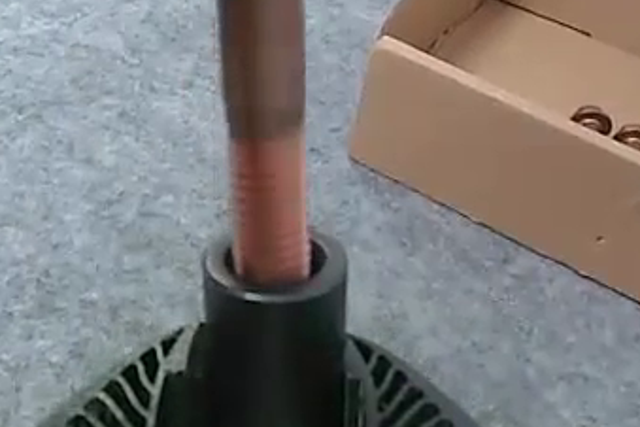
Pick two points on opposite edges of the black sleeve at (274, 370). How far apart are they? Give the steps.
Real size ≈ 2.2 cm
Opposite edges: (185, 369), (344, 372)
Size in pixels = √((344 - 185)² + (372 - 369)²) = 159 px
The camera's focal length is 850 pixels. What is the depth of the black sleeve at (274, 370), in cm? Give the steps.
Depth = focal length · real size / size in pixels = 850 · 2.2 / 159 = 11.8 cm
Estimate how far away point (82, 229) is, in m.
0.346
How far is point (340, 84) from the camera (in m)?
0.436
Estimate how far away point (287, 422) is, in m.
0.120
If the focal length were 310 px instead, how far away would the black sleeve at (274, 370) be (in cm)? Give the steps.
Depth = focal length · real size / size in pixels = 310 · 2.2 / 159 = 4.3 cm
